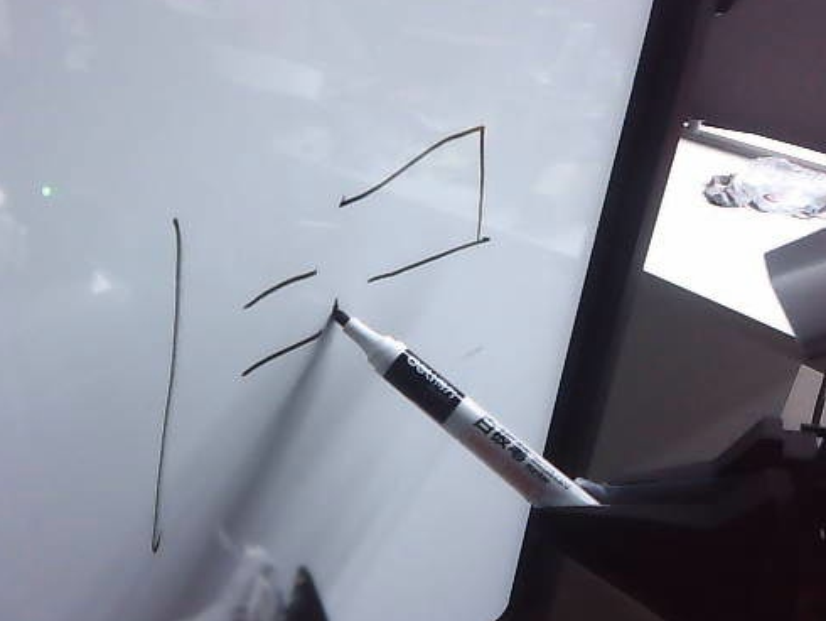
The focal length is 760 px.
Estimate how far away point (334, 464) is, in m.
0.338
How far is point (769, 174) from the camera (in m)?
1.203
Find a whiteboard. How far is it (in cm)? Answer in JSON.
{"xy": [61, 73], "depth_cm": 19.1}
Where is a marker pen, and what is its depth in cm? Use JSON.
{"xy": [521, 466], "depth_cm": 27.4}
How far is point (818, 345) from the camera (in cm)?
21.5
